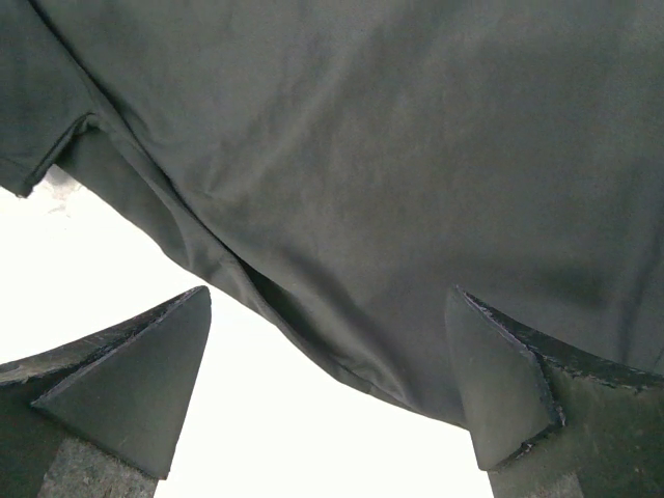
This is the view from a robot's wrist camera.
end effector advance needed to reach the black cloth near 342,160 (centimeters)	9.3
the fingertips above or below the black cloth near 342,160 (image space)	below
